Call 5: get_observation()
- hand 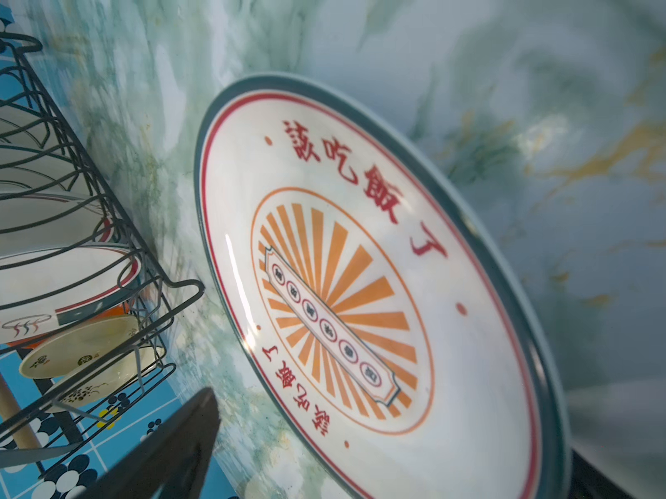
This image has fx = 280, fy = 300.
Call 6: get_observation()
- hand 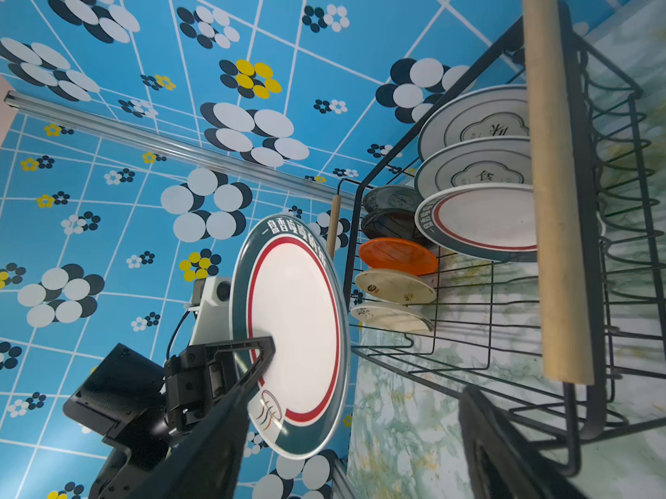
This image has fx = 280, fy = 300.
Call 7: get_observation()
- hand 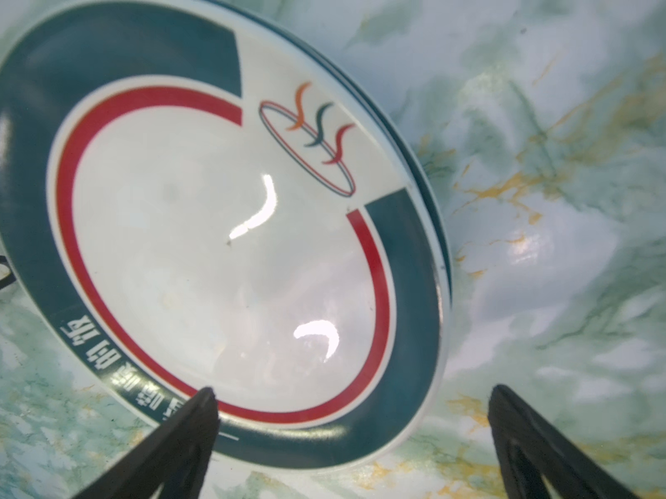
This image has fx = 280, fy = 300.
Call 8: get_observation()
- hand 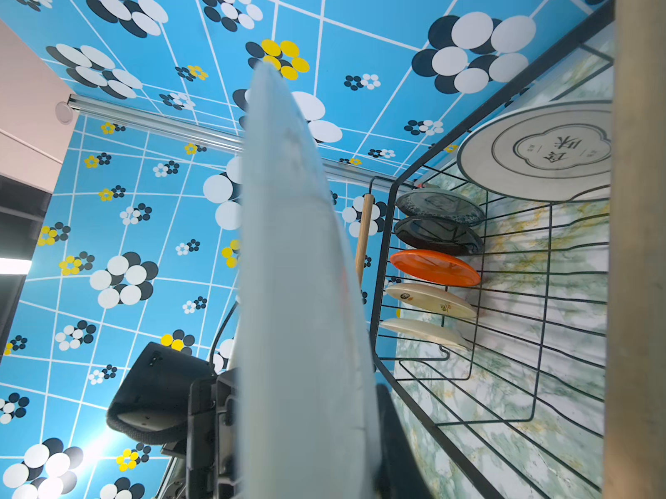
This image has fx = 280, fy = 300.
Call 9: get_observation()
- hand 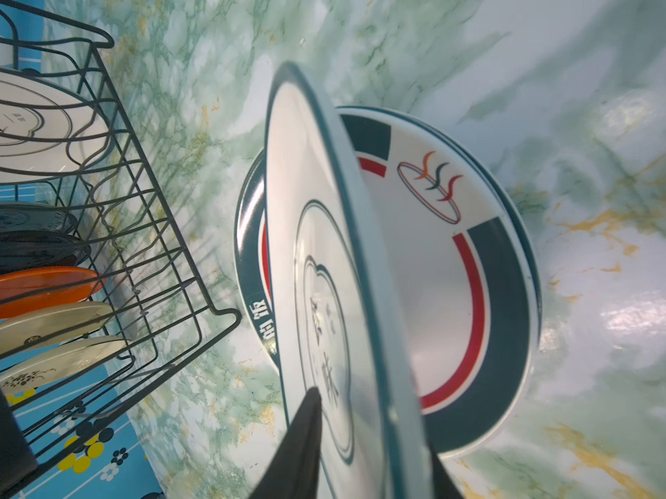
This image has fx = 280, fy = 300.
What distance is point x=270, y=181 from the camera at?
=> 5.6 inches.
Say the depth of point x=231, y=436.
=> 14.6 inches.
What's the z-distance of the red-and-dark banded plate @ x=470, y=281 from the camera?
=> 4.6 inches.
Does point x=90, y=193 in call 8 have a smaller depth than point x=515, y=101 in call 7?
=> No.
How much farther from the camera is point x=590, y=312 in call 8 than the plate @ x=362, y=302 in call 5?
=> 6.6 inches.
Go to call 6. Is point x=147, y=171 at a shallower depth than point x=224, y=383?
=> No.
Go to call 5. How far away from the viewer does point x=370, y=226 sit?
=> 3.6 inches.
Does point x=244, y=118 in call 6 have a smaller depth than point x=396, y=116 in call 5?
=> No.
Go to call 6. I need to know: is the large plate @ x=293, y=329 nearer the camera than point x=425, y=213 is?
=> Yes.
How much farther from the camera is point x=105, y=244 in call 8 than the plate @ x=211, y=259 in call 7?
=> 25.4 inches.
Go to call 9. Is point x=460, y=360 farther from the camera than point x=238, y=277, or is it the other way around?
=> Point x=238, y=277.
